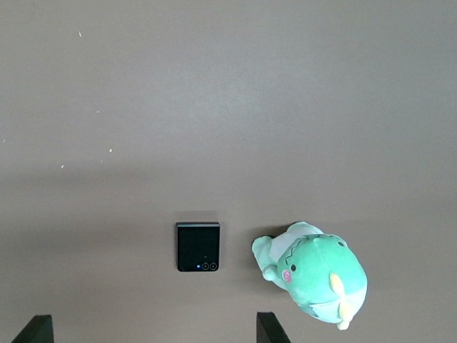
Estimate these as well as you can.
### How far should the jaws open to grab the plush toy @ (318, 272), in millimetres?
Around 100 millimetres, I'd say.

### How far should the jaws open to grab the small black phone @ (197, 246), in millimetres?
Around 70 millimetres, I'd say.

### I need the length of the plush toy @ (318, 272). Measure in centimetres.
Roughly 15.0 centimetres at its longest.

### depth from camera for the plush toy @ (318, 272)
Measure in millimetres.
414 millimetres from the camera.

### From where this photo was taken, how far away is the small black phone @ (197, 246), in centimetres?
57.4 centimetres.

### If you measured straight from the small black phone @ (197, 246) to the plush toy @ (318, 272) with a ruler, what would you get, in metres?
Roughly 0.210 metres in a straight line.

